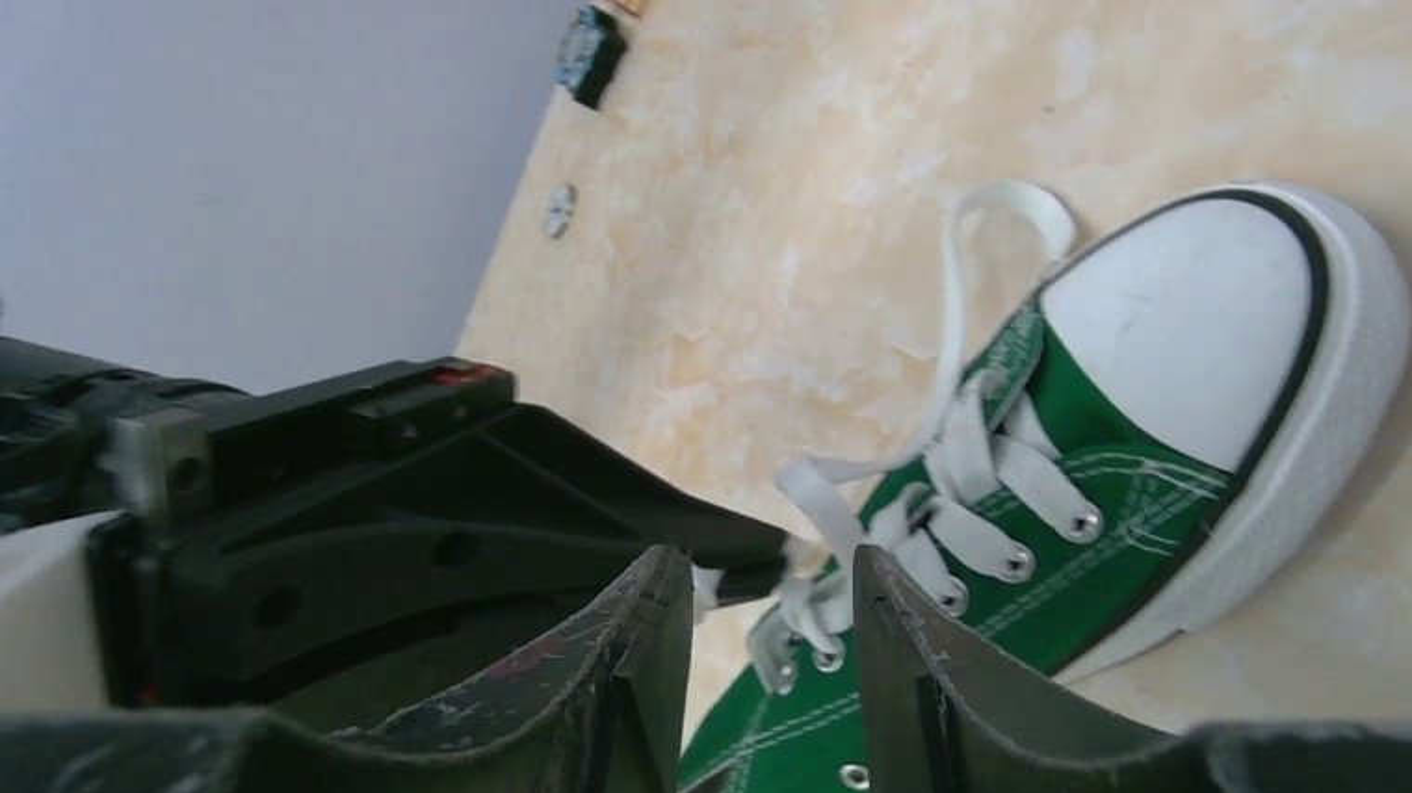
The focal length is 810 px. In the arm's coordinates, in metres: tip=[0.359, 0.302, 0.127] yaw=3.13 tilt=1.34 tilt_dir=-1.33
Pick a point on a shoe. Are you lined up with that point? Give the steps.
Shoe: at (1119, 474)
Where the gripper would land if it went straight down: (1067, 624)
Gap right in the image ≈ 0.041 m
Gap up in the image ≈ 0.022 m
Image right, in the arm's axes = (cos(yaw), sin(yaw)) = (cos(3.13), sin(3.13)) = (-1.000, 0.012)
Image up, in the arm's axes = (-sin(yaw), cos(yaw)) = (-0.012, -1.000)
Move = gap right × image right + gap up × image up = 0.041 × (-1.000, 0.012) + 0.022 × (-0.012, -1.000) = (-0.041, -0.022) m
Target = tip + move = (0.359, 0.302) + (-0.041, -0.022) = (0.318, 0.280) m
Distance to move = √((-0.041)² + (-0.022)²) = 0.047 m
Lined up (within 0.02 m)? 0.047 ≥ 0.02, so no
